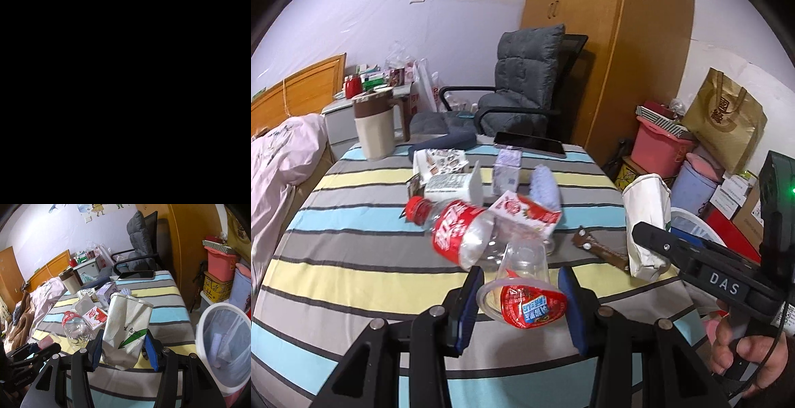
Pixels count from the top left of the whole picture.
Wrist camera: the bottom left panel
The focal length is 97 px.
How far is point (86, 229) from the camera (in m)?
0.899
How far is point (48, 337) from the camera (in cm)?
12.8
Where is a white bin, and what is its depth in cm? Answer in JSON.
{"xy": [202, 323], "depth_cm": 15.2}
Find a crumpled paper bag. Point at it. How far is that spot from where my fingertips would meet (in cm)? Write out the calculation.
Where the fingertips would meet: at (123, 334), depth ~ 12.9 cm
Crumpled paper bag: at (127, 326), depth ~ 10.1 cm
Forward = object depth - fingertip depth = 10.1 - 12.9 = -2.8 cm
Right of the fingertips ~ 0.3 cm
Down from the fingertips ~ -1.7 cm
Straight-line distance = sqrt(forward**2 + right**2 + down**2) = sqrt((-2.8)**2 + 0.3**2 + (-1.7)**2) = 3.3 cm
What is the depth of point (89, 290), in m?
0.346
